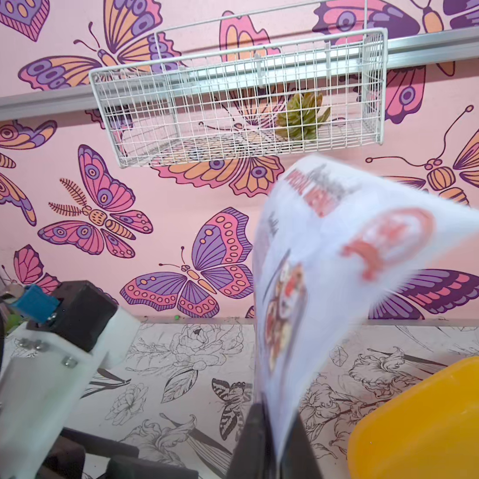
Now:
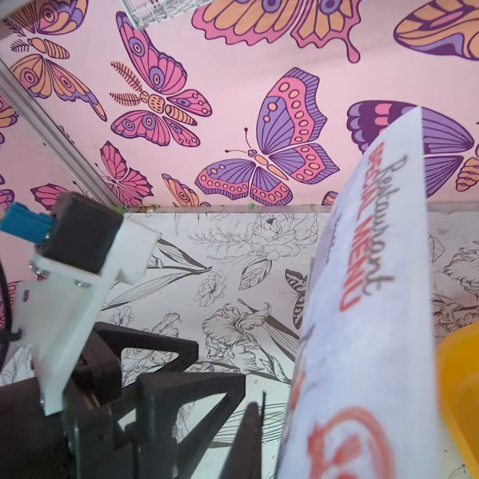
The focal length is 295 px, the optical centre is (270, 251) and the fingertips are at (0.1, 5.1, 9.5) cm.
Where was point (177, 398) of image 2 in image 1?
out of view
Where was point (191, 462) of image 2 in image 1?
out of view
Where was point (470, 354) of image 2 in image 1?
[375, 440]
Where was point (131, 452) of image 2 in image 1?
out of view
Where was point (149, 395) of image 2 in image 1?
[128, 471]
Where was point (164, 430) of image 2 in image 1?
out of view
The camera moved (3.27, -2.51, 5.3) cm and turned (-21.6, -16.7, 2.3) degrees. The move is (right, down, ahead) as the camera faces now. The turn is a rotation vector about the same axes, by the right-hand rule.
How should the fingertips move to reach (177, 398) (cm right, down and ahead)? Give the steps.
Same point in image 1: out of view, so can't triangulate
Estimated depth ~ 14.5 cm
Right of the camera ~ -4.6 cm
Down from the camera ~ 6.7 cm
From the fingertips = (right, down, depth) - fingertips = (-4.6, 6.7, 14.5) - (0.1, 5.1, 9.5) = (-4.7, 1.6, 5.0) cm
Between the fingers? no
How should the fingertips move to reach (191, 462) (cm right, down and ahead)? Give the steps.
Same point in image 1: out of view, so can't triangulate
Estimated depth ~ 15.9 cm
Right of the camera ~ -4.3 cm
Down from the camera ~ 10.6 cm
From the fingertips = (right, down, depth) - fingertips = (-4.3, 10.6, 15.9) - (0.1, 5.1, 9.5) = (-4.4, 5.5, 6.4) cm
Between the fingers? no
